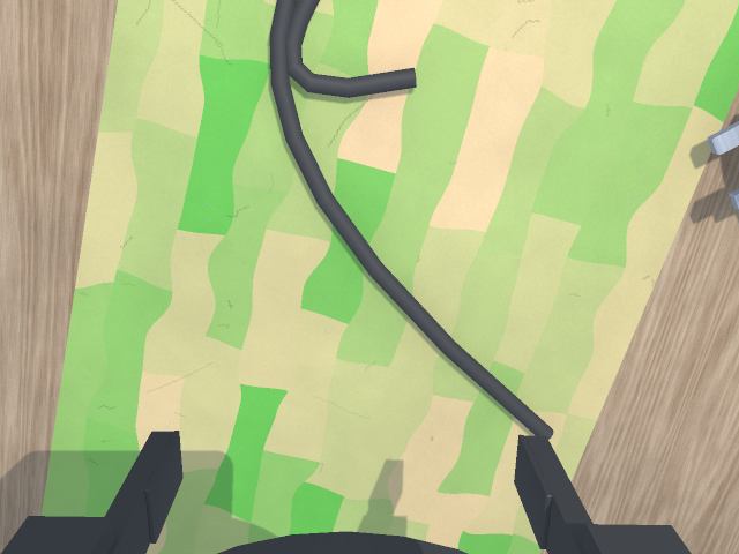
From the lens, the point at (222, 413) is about 26 cm away.
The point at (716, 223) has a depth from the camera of 24 cm.
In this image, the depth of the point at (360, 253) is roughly 24 cm.
